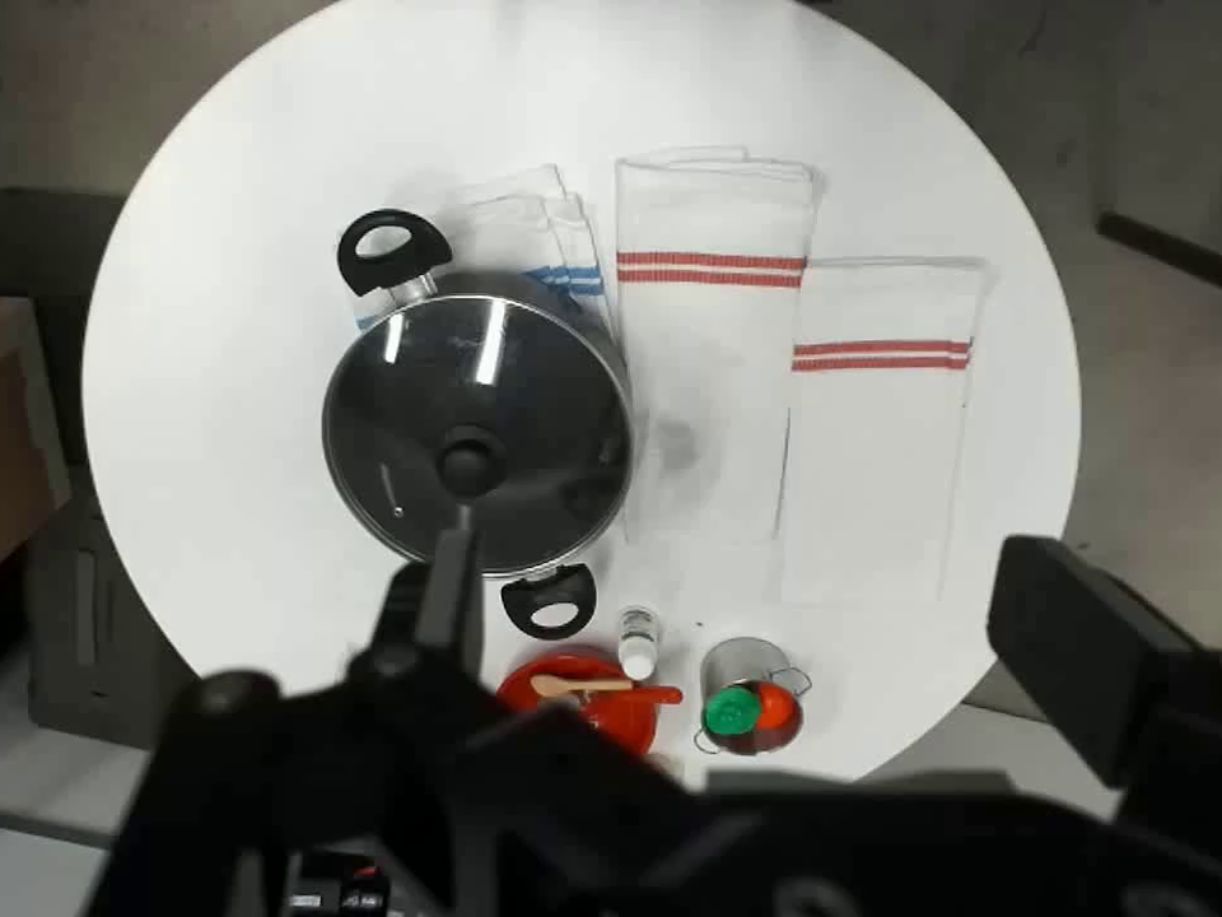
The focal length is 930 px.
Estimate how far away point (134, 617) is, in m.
1.346
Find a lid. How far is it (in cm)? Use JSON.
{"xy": [475, 396], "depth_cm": 70.6}
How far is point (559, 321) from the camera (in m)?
0.679
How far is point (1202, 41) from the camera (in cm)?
131.8
